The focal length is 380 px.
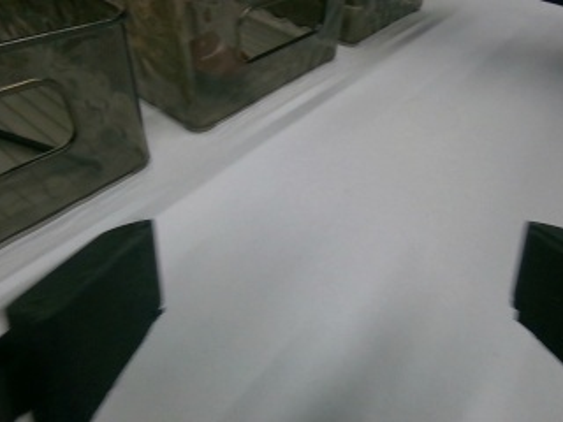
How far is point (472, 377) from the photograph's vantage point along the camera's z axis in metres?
0.14

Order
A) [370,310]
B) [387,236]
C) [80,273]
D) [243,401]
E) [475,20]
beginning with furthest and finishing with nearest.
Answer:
[475,20]
[387,236]
[370,310]
[243,401]
[80,273]

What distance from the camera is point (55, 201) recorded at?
178 millimetres

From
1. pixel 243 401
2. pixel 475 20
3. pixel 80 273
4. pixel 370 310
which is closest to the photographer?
pixel 80 273

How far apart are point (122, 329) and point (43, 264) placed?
0.12 meters

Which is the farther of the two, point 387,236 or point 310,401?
point 387,236

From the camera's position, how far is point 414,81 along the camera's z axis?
0.29 metres

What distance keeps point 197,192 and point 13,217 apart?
0.258ft

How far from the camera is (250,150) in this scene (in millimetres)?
224

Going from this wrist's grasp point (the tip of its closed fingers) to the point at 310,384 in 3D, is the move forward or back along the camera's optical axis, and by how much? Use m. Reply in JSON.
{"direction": "forward", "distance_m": 0.027}

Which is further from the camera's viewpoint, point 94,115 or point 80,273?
point 94,115

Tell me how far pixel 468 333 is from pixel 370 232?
0.06 m

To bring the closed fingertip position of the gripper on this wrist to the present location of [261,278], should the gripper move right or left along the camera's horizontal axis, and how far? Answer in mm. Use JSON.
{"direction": "left", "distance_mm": 25}

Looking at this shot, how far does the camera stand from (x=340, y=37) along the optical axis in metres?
0.32

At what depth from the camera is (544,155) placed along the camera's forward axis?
0.24 m

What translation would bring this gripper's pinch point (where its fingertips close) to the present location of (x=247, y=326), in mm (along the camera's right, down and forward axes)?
(-29, 38, 40)

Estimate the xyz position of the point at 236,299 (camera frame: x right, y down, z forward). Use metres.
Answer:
(-0.018, 0.037, 0.160)

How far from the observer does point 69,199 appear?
0.18m

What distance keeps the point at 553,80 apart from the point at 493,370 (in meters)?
0.29

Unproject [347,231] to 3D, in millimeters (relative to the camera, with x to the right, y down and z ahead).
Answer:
(33, 10, 189)

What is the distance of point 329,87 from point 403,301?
174 millimetres

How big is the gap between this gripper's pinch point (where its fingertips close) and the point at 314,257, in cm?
6.6

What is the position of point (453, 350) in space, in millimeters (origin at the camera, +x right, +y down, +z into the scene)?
(70, 57, 150)

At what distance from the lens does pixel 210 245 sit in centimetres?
17.8

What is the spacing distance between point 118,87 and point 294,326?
12.8cm

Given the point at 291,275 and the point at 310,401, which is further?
the point at 291,275

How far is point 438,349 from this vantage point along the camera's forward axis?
151 millimetres
